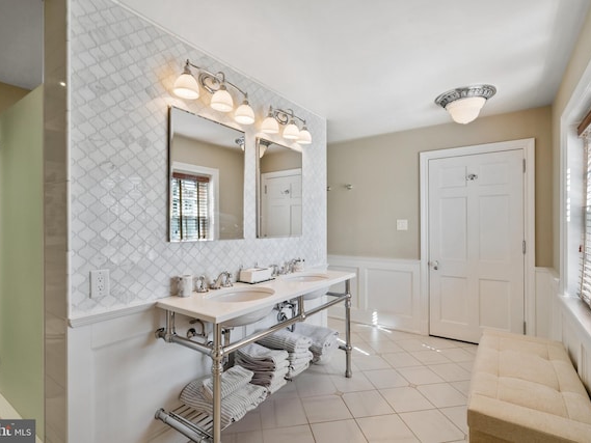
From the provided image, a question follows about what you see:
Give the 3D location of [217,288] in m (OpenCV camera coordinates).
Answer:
(-0.50, 0.43, 2.01)

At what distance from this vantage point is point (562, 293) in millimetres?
2183

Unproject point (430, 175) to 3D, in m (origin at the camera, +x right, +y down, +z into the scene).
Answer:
(1.52, -0.51, 3.51)

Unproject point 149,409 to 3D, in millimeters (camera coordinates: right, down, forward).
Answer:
(-784, 1007, 1672)

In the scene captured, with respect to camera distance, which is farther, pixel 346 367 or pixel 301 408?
pixel 346 367

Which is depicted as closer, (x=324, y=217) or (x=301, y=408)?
(x=301, y=408)

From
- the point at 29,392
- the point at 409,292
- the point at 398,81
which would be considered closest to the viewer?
the point at 29,392

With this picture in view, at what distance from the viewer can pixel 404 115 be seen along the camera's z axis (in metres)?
3.19

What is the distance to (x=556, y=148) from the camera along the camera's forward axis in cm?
261

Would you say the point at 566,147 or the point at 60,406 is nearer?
the point at 60,406

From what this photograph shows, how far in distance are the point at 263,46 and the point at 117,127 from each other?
3.30ft

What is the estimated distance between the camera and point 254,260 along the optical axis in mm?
2409

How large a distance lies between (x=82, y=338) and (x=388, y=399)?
6.61 feet

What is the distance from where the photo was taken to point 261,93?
246 centimetres

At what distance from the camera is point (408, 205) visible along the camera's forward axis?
144 inches

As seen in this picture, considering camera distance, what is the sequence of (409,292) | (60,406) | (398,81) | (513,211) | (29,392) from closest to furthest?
(60,406) → (29,392) → (398,81) → (513,211) → (409,292)

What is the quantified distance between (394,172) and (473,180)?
0.84 metres

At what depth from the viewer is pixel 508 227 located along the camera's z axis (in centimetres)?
310

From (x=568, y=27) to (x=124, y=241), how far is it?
8.79 feet

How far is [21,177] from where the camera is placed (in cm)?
194

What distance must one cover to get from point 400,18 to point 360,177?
2.39m

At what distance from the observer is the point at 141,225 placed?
1.67m

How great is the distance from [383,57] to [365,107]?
0.89 metres
